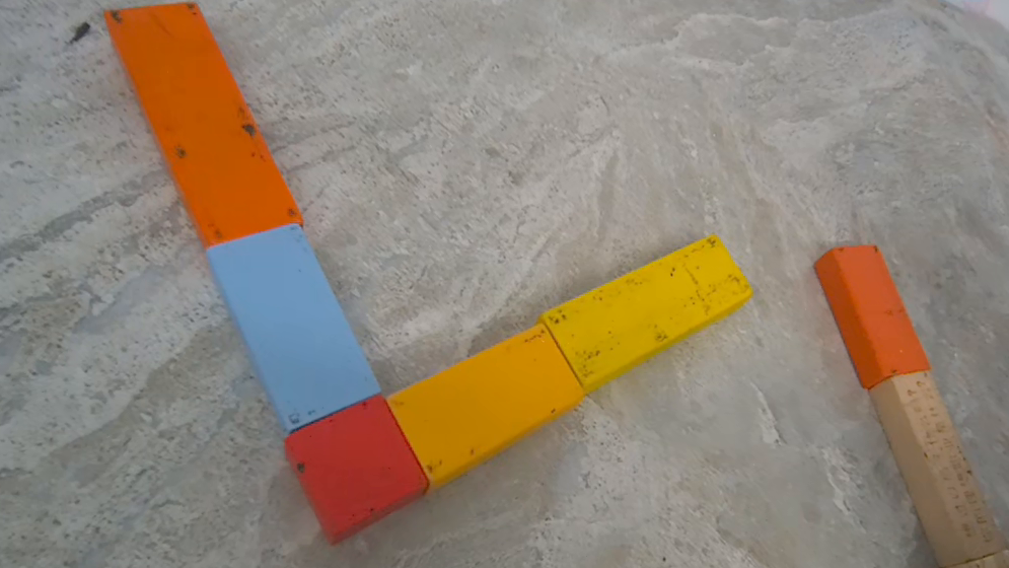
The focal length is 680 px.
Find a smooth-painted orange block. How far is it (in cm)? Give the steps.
Location: (232, 186)
Edges: (157, 140), (243, 98)
Size in the image = sqrt((243 - 157)^2 + (140 - 98)^2) = 96 px
True size ≈ 2.9 cm
Depth = focal length * true size / size in the image = 680 * 2.9 / 96 = 20.5 cm
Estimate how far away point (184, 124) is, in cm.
21.6
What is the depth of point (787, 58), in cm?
37.3
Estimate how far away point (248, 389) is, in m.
0.207
